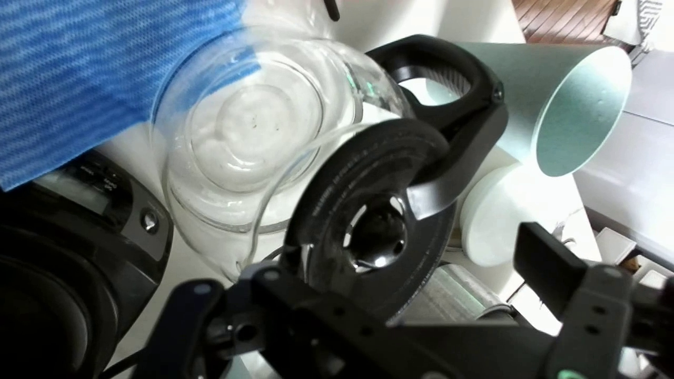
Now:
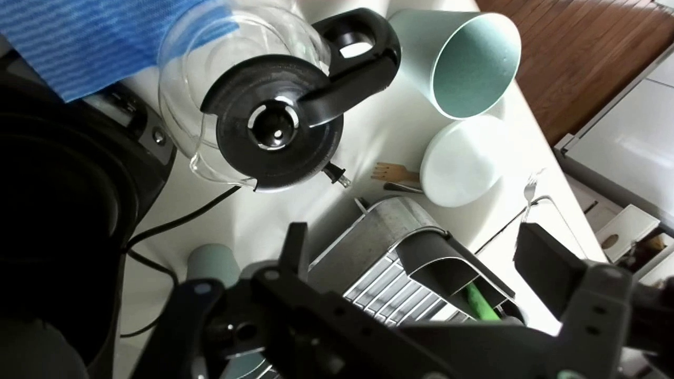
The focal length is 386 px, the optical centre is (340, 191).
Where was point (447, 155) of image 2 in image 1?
[488, 208]
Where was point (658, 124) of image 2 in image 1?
[618, 148]
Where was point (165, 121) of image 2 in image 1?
[156, 197]
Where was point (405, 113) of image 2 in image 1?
hidden
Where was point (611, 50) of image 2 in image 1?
hidden
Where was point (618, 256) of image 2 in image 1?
hidden
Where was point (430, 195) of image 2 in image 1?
[473, 254]
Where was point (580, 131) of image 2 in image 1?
hidden
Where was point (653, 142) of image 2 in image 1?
[616, 165]
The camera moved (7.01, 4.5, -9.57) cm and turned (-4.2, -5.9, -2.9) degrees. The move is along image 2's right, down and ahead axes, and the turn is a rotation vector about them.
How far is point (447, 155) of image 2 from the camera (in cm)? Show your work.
Match in image 1: (488, 208)
Lens distortion: small
With the camera's turn undone = (488, 208) rotated by (4.2, 5.9, 2.9) degrees = (535, 189)
Parallax in x = 535 − 447 = 88 px
Pixels from centre = 535 − 340 = 195 px
Depth = (focal length × move right − pixels from centre × move ahead) / parallax = (386 × 7.01 − 195 × (-9.57)) / 88 = (2705.86 − (-1866.15)) / 88 = 4572.01 / 88 = 52.0 cm
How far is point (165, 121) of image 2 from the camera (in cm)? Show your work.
Match in image 1: (156, 197)
Lens distortion: small
With the camera's turn undone = (156, 197) rotated by (4.2, 5.9, 2.9) degrees = (203, 161)
Parallax in y = 161 − 121 = 40 px
Pixels from centre = 161 − 191 = -30 px
Depth = (focal length × move down − pixels from centre × move ahead) / parallax = (386 × 4.5 − (-30) × (-9.57)) / 40 = (1737 − 287.1) / 40 = 1449.9 / 40 = 36.2 cm
